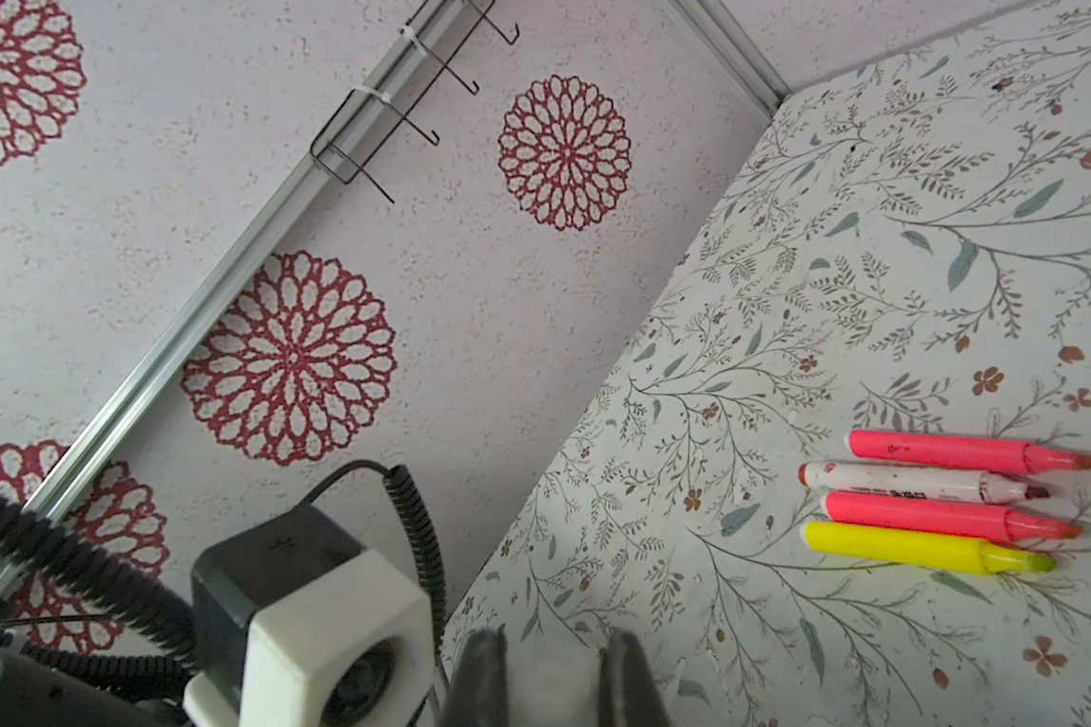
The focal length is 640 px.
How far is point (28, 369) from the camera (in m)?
0.58
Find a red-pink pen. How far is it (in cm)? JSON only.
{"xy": [1026, 458], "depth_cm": 29.5}
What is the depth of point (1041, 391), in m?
0.32
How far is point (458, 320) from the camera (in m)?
0.72
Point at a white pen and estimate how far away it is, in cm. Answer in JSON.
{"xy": [962, 486], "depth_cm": 30.7}
